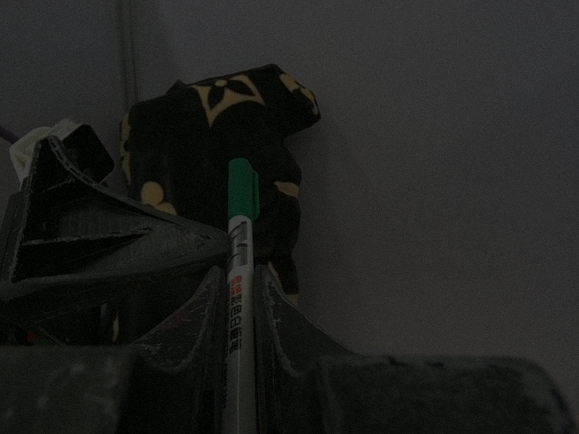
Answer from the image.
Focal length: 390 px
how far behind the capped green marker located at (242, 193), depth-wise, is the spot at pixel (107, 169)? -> 9.8 centimetres.
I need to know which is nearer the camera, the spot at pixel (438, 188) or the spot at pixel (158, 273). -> The spot at pixel (158, 273).
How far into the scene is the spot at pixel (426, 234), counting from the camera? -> 72.2 centimetres.
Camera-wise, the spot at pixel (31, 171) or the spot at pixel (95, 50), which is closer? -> The spot at pixel (31, 171).
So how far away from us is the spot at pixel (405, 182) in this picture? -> 71.7 centimetres.
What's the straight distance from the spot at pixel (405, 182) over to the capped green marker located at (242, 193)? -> 60.0 centimetres.
